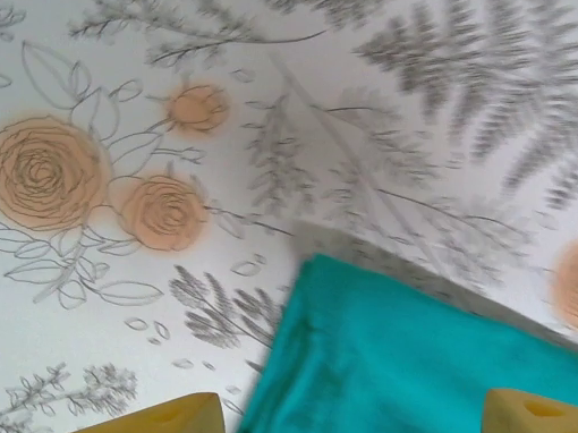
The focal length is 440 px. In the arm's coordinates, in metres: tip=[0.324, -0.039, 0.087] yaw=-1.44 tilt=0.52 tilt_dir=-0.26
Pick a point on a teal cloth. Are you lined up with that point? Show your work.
Teal cloth: pixel (359, 426)
Spot straight below the gripper: (312, 346)
Offset right in the image ≈ 0.017 m
Offset up in the image ≈ -0.030 m
Image right, in the arm's axes = (cos(yaw), sin(yaw)) = (cos(-1.44), sin(-1.44)) = (0.130, -0.991)
Image up, in the arm's axes = (-sin(yaw), cos(yaw)) = (0.991, 0.130)
Move = offset right · image right + offset up · image up = 0.017 · (0.130, -0.991) + (-0.030) · (0.991, 0.130) = (-0.028, -0.021) m
New position = tip + move = (0.324, -0.039) + (-0.028, -0.021) = (0.296, -0.060) m
Length of the move = √((-0.028)² + (-0.021)²) = 0.035 m
Lined up (within 0.02 m)? 0.035 ≥ 0.02, so no
